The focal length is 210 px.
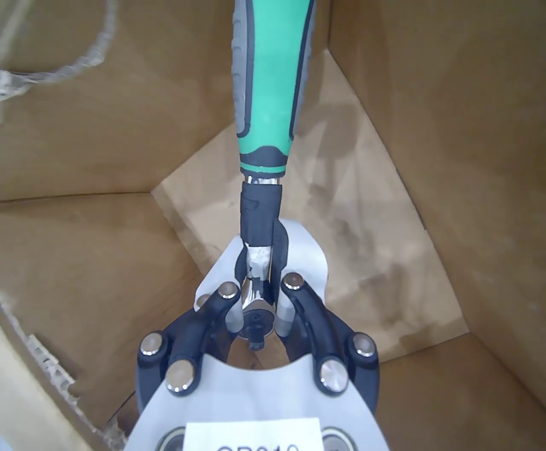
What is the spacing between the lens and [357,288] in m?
0.198

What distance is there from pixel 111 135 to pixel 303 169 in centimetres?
14.4

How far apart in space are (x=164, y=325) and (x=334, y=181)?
0.185m

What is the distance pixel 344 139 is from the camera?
0.172 meters

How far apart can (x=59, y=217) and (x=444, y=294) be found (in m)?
0.319

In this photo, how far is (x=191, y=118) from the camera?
154mm

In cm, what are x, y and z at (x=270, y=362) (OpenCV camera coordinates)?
(0.5, 15.5, 23.6)

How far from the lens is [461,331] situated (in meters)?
0.186

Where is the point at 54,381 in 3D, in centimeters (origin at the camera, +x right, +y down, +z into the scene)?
(-10.6, 7.7, 9.5)

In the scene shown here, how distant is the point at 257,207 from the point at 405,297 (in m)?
0.179

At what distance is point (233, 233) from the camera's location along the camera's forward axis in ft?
0.711

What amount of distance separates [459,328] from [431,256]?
8.1cm

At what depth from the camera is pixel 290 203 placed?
195 mm

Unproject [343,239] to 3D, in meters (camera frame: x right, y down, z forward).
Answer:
(0.072, 0.012, 0.190)

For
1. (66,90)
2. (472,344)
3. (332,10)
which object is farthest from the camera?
(472,344)

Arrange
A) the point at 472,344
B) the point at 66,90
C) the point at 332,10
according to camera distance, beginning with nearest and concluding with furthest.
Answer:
the point at 66,90, the point at 332,10, the point at 472,344

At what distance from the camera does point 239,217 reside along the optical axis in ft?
0.695

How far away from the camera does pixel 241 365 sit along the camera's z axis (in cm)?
20.9

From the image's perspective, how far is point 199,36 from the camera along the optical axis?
0.096 metres

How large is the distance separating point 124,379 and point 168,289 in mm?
71

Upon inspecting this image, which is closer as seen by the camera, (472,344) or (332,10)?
(332,10)

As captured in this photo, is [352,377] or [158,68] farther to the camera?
[158,68]

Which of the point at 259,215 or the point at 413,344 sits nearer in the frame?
the point at 259,215
